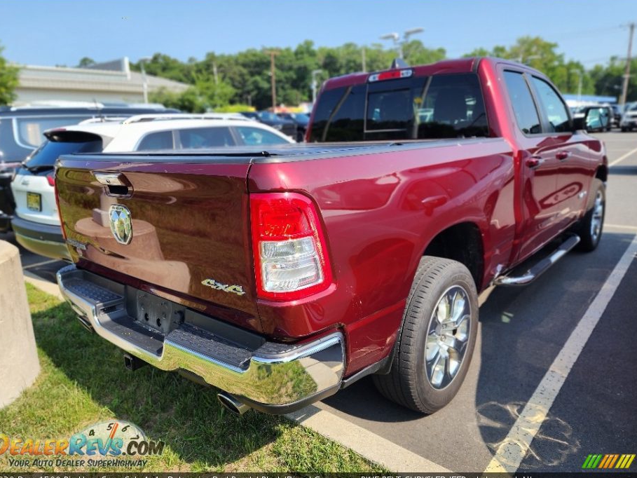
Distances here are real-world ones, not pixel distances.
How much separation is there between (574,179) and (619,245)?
2134 mm

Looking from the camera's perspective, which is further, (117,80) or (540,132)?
(117,80)

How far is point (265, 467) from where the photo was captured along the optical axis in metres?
2.35

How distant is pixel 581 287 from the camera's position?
4.59 m

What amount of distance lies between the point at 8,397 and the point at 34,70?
47702 millimetres

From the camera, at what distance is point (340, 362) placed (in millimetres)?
1986

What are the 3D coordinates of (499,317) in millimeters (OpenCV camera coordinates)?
(1573, 677, 4035)

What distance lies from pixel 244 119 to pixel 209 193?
4.66 m

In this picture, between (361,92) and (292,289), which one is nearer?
(292,289)

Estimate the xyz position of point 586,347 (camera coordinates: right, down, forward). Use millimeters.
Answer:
(1975, 803, 3437)

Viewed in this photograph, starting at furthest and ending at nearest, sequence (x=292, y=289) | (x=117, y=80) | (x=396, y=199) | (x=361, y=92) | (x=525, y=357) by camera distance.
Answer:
(x=117, y=80), (x=361, y=92), (x=525, y=357), (x=396, y=199), (x=292, y=289)

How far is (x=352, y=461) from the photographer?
235 cm

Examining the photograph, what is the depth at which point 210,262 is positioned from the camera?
2022 mm

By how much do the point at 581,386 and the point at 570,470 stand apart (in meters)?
0.84

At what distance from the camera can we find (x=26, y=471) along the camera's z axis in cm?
243

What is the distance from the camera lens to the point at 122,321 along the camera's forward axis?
2587 millimetres

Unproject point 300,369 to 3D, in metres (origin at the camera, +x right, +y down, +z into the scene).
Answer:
(-0.07, 0.52, 1.85)

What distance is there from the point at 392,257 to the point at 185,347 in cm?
102

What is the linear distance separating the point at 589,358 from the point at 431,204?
189cm

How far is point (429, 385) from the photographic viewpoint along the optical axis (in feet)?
8.48

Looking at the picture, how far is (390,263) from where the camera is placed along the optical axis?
2193 millimetres

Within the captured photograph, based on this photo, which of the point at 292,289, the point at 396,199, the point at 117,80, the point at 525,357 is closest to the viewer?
the point at 292,289

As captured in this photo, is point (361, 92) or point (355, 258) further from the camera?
point (361, 92)
